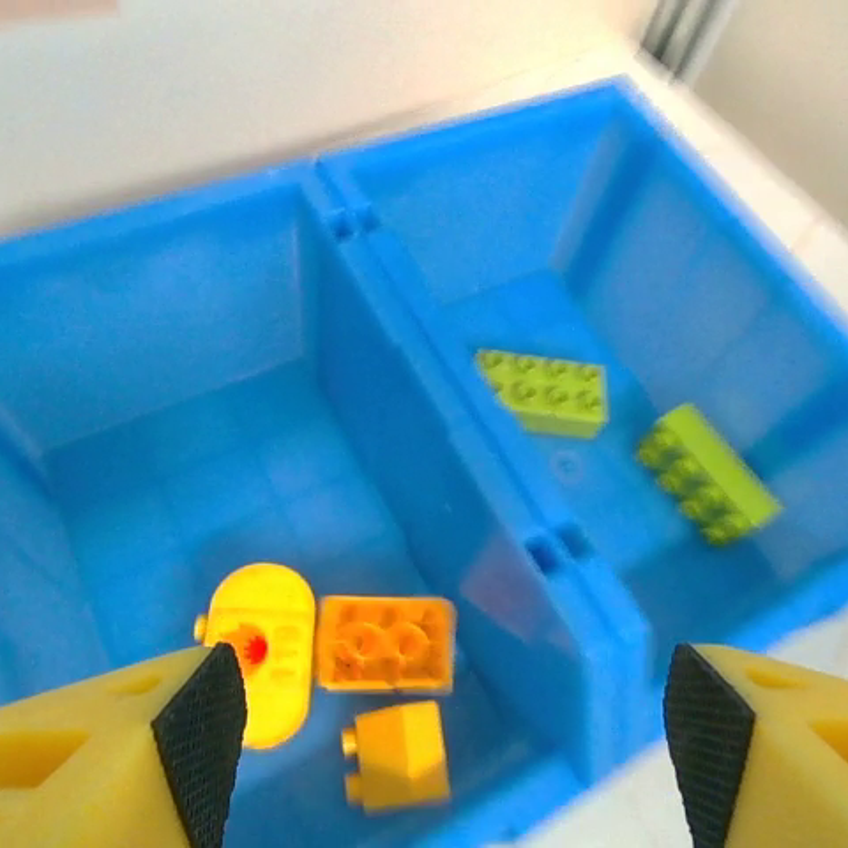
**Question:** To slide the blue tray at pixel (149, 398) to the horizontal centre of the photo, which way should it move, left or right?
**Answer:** Right

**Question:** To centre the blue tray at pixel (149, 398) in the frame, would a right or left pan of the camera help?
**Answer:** Left

